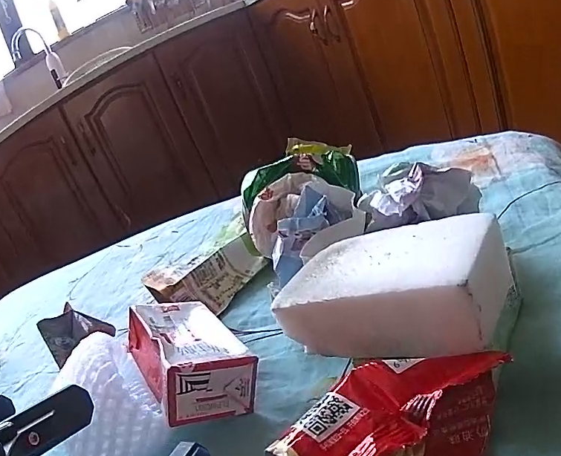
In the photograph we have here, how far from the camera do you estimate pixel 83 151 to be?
1430 mm

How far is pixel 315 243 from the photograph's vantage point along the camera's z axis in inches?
8.59

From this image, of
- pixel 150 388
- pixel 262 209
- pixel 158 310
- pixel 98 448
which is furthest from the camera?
pixel 262 209

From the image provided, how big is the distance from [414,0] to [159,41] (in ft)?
2.962

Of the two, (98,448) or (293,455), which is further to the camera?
(98,448)

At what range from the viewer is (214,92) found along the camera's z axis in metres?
1.546

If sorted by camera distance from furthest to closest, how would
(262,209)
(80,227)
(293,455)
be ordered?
1. (80,227)
2. (262,209)
3. (293,455)

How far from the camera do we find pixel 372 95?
1170 mm

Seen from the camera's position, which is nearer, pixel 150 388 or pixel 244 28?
pixel 150 388

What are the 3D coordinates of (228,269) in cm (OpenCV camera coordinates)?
(-3.6, 2.8, 31.8)

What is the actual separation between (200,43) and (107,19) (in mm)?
593

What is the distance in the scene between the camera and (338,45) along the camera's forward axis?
1181mm

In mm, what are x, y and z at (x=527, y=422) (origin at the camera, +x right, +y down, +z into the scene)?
(90, 71, 139)

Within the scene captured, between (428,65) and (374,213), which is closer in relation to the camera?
(374,213)

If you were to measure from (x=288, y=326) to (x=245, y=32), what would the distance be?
61.04 inches

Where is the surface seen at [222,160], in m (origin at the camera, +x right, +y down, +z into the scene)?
(-0.212, -0.242, 1.621)

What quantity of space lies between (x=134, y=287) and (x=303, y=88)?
1.183 m

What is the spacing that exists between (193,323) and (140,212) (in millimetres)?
1399

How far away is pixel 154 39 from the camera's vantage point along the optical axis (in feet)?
4.687

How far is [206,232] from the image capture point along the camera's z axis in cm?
44.4

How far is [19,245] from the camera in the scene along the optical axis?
1400 mm

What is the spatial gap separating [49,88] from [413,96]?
1.502 meters

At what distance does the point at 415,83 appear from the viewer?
1003 mm
